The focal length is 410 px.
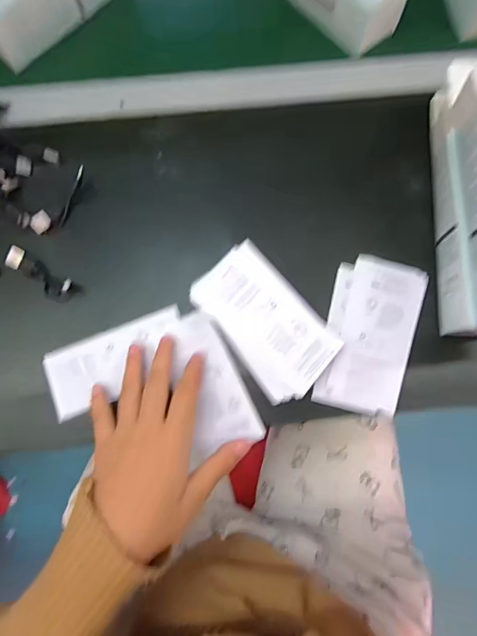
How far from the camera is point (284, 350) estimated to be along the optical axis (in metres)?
0.338

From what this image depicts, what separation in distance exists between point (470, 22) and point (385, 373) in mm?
359

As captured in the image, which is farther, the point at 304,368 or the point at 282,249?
the point at 282,249

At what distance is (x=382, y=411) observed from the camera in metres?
0.348

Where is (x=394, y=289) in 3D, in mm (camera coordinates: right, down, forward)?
(140, -26, 361)

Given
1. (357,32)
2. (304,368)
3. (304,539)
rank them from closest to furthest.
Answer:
(304,368) → (357,32) → (304,539)

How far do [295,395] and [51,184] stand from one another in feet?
0.969

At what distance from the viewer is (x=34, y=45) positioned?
1.341 ft

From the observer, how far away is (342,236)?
0.409m

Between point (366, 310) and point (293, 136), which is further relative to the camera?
point (293, 136)

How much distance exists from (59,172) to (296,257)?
0.244 m

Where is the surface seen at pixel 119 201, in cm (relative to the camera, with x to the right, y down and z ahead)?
(-11.2, -11.0, 38.9)

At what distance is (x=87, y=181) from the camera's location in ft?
1.241

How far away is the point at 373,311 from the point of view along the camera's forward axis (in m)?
0.361

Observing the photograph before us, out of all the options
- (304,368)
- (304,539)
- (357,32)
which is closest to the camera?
(304,368)

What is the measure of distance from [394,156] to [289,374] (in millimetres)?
237

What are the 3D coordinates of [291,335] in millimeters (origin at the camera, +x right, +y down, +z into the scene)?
(44, 14, 339)

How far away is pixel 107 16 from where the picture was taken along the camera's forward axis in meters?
0.468

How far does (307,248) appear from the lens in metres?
0.417

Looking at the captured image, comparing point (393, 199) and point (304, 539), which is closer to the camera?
point (393, 199)

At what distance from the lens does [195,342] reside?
36.7 centimetres

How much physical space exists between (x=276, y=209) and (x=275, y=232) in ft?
0.076

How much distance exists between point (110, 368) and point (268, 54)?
0.519 m
